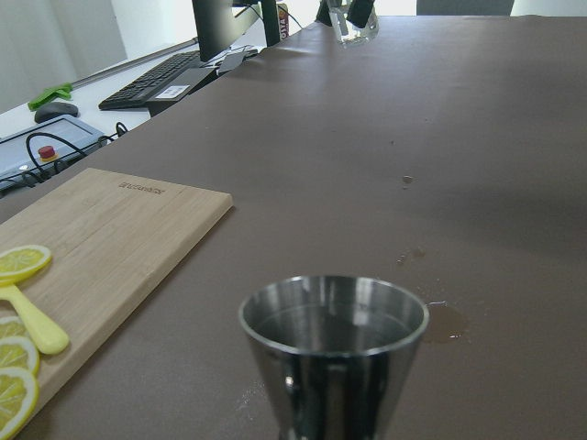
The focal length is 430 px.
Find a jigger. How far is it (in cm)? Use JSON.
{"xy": [335, 339], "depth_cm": 14.0}
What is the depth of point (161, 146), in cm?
67.4
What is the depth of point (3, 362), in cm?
32.8
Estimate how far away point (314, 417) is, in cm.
10.6
